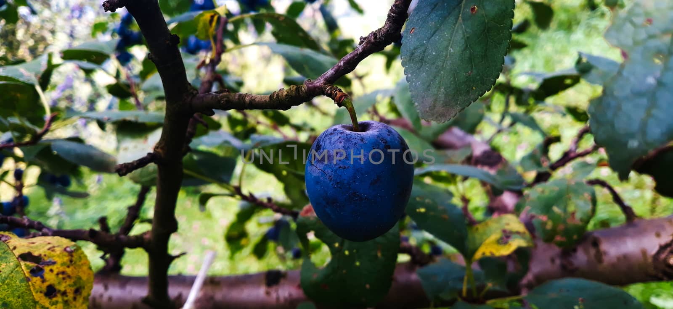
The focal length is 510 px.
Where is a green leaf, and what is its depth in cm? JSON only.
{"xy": [480, 174], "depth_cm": 24.2}
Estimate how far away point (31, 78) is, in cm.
23.3
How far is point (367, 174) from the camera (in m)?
0.150
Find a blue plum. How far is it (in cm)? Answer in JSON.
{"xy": [359, 179], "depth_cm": 15.1}
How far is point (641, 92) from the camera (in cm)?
14.7
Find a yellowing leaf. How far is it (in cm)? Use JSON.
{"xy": [497, 237], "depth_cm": 23.5}
